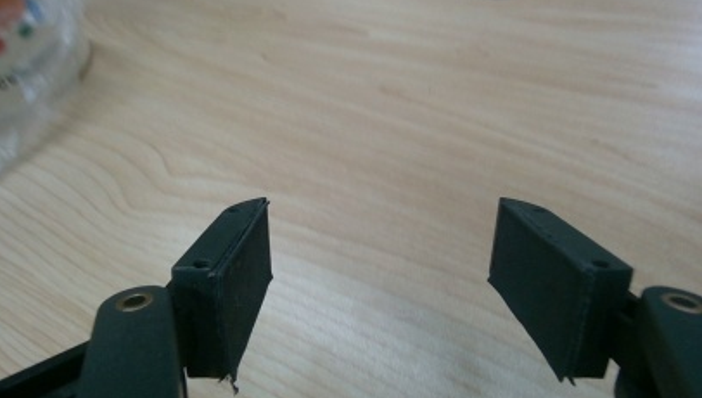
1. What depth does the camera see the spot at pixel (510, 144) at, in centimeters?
Approximately 18.9 centimeters.
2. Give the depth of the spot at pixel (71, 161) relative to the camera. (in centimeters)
About 21.2 centimeters.
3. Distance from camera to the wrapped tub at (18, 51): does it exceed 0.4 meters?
Nope.
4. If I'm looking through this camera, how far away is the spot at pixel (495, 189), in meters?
Depth: 0.173 meters.
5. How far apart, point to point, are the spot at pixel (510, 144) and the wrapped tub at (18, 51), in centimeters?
Around 27.5 centimeters.
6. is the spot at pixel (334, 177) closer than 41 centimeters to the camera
Yep.
